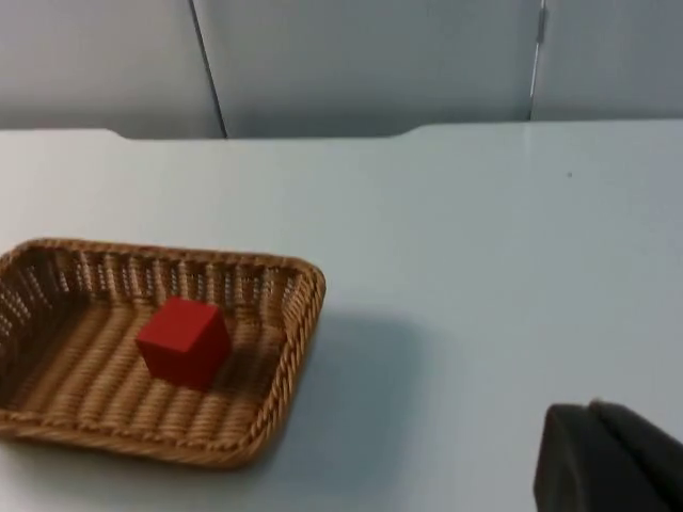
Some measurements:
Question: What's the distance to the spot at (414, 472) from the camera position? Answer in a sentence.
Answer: The depth is 464 millimeters.

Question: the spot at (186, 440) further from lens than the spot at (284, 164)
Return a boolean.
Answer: false

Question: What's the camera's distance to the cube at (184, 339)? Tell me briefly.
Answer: About 504 millimeters.

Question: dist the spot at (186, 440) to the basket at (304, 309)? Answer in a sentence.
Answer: I get 129 millimeters.

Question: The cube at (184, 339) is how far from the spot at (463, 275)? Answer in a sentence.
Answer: I get 259 millimeters.

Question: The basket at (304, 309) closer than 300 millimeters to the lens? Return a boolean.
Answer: false

